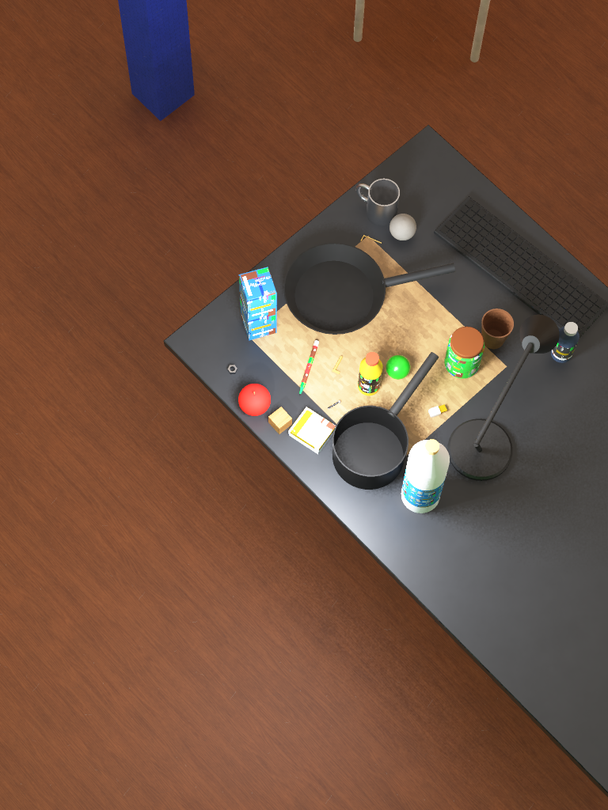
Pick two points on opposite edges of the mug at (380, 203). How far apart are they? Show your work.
True size ≈ 11.1 cm
Endpoints: (375, 180), (386, 225)
Size in pixels = √((386 - 375)² + (225 - 180)²) = 46 px
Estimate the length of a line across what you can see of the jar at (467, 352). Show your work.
True size ≈ 7.9 cm
Endpoints: (447, 348), (481, 356)
Size in pixels = √((481 - 447)² + (356 - 348)²) = 35 px
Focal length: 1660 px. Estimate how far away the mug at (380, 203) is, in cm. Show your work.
Depth = focal length × true size / size in pixels = 1660 × 11.1 / 46 = 400.6 cm
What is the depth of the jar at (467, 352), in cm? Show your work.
Depth = focal length × true size / size in pixels = 1660 × 7.9 / 35 = 374.7 cm
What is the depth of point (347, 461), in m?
3.779
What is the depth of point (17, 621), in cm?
459.9
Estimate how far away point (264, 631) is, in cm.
459.8
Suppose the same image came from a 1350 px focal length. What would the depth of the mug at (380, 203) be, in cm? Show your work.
Depth = focal length × true size / size in pixels = 1350 × 11.1 / 46 = 325.8 cm
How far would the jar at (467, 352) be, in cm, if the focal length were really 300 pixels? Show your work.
Depth = focal length × true size / size in pixels = 300 × 7.9 / 35 = 67.7 cm
